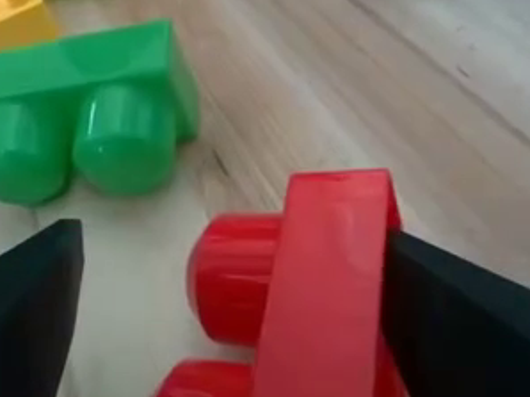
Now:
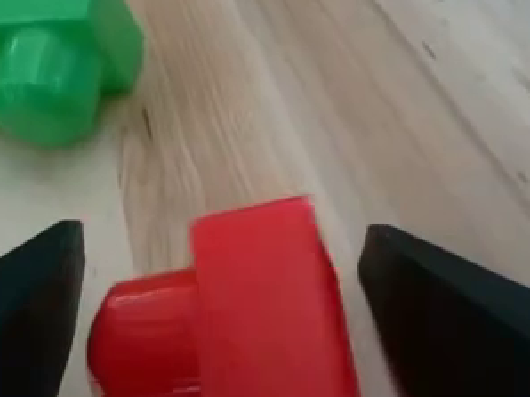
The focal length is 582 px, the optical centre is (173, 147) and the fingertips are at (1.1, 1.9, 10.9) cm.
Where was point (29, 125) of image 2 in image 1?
[119, 175]
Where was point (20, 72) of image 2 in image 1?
[105, 126]
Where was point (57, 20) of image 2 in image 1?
[135, 76]
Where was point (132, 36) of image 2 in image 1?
[193, 87]
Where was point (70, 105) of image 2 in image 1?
[157, 152]
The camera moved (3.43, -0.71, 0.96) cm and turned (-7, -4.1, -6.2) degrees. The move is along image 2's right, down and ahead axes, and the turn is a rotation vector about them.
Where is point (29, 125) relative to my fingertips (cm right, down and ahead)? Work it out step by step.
Same point in image 1: (119, 175)
Lens distortion: small
With the camera's turn undone = (119, 175) rotated by (7, 4.1, 6.2) degrees = (162, 100)
Disparity in x = 162 − 29 = 133 px
Pixels from centre = 162 − 173 = -11 px
Depth = (focal length × move right − pixels from centre × move ahead) / disparity = (582 × 3.43 − (-11) × 0.96) / 133 = (1996.26 − (-10.56)) / 133 = 2006.82 / 133 = 15.1 cm
Right of the camera = (x − centre x) × depth / focal length = (29 − 173) × 15.1 / 582 = -3.7 cm
Down from the camera = (y − centre y) × depth / focal length = (125 − 147) × 15.1 / 582 = -0.6 cm
Offset = (right, down, depth) − fingertips = (-3.7, -0.6, 15.1) − (1.1, 1.9, 10.9) = (-4.8, -2.5, 4.2) cm
Would closing now pinch that exact spot? no
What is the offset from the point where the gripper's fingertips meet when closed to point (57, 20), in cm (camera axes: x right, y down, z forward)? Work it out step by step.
Same point in image 1: (135, 76)
Lens distortion: small
With the camera's turn undone = (135, 76) rotated by (7, 4.1, 6.2) degrees = (188, 1)
Disparity in x = 188 − 57 = 131 px
Pixels from centre = 188 − 173 = 15 px
Depth = (focal length × move right − pixels from centre × move ahead) / disparity = (582 × 3.43 − 15 × 0.96) / 131 = (1996.26 − 14.4) / 131 = 1981.86 / 131 = 15.1 cm
Right of the camera = (x − centre x) × depth / focal length = (57 − 173) × 15.1 / 582 = -3.0 cm
Down from the camera = (y − centre y) × depth / focal length = (20 − 147) × 15.1 / 582 = -3.3 cm
Offset = (right, down, depth) − fingertips = (-3.0, -3.3, 15.1) − (1.1, 1.9, 10.9) = (-4.1, -5.2, 4.2) cm
Would closing now pinch that exact spot? no
